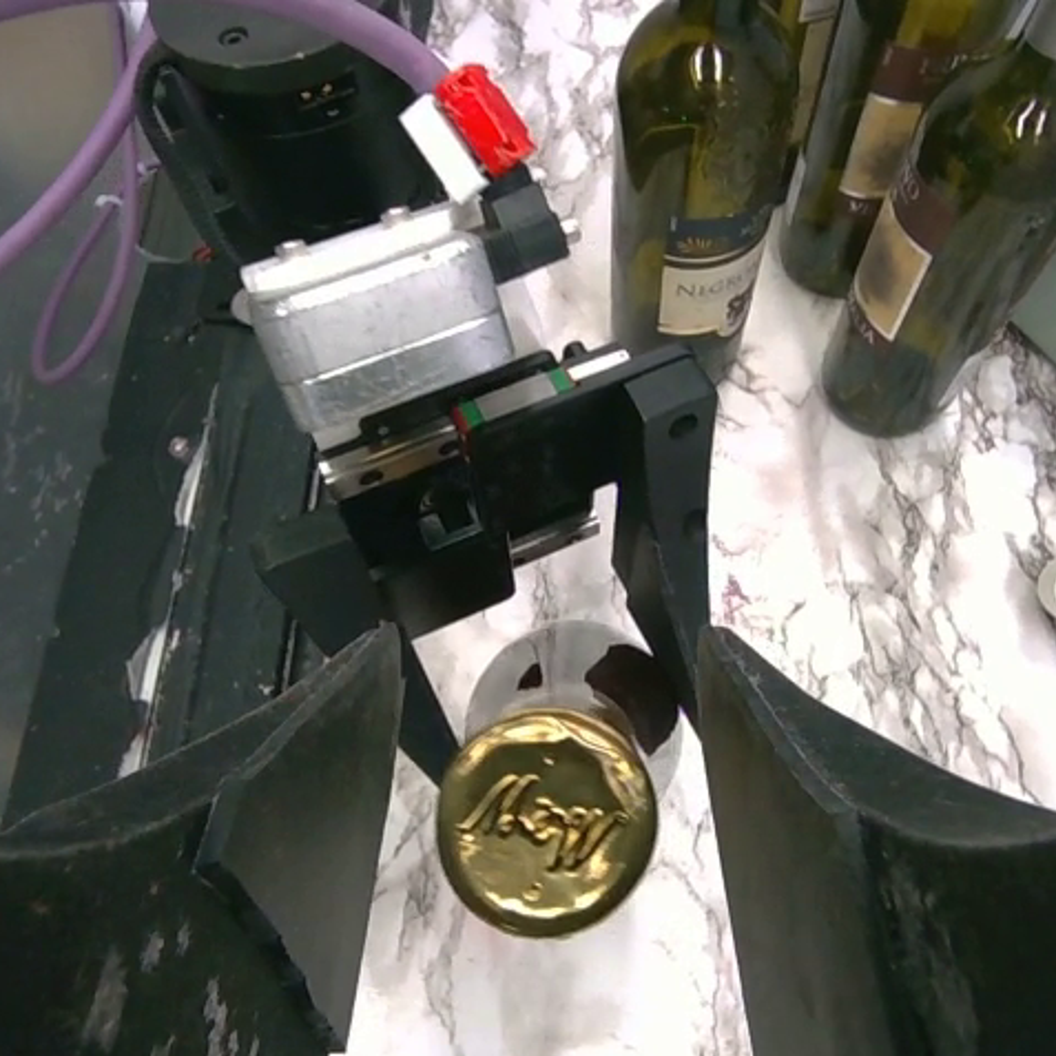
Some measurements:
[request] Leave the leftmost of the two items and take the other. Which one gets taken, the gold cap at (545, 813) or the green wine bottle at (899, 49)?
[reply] the green wine bottle
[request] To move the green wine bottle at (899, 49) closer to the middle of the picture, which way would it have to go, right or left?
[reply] left
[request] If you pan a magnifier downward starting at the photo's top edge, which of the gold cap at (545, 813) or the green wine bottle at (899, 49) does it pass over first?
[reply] the green wine bottle
